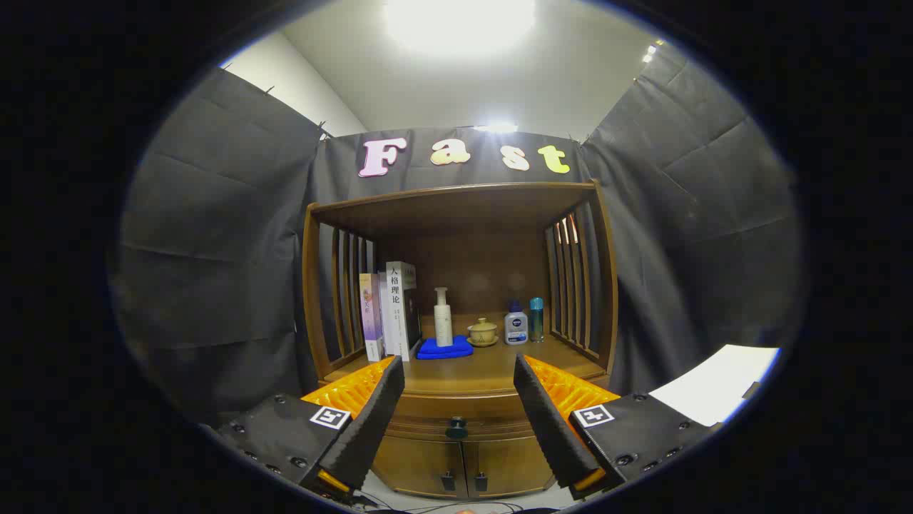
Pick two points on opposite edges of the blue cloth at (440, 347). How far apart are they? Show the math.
Actual size: about 12.1 cm
Edges: (419, 350), (470, 345)
Apparent size = sqrt((470 - 419)^2 + (350 - 345)^2) = 51 px
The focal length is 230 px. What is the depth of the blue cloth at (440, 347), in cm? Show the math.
Depth = focal length * actual size / apparent size = 230 * 12.1 / 51 = 54.6 cm
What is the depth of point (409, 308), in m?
0.557
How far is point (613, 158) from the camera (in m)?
1.111
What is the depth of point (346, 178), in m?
1.167
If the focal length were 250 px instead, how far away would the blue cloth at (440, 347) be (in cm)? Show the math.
Depth = focal length * actual size / apparent size = 250 * 12.1 / 51 = 59.3 cm
